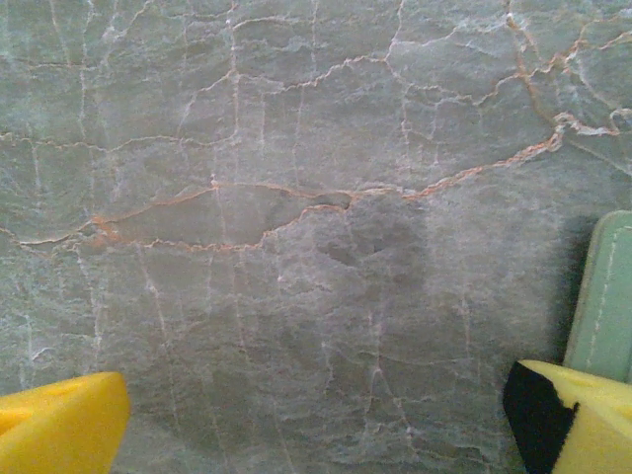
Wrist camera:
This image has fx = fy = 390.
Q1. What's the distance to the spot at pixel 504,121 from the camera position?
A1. 9.5 cm

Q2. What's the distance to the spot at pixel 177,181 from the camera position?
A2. 10.7 cm

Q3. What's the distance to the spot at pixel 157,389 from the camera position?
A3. 10.7 cm

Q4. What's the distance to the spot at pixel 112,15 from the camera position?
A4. 11.1 cm

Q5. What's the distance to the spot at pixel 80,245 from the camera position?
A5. 11.1 cm

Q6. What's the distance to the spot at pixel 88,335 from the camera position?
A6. 11.0 cm

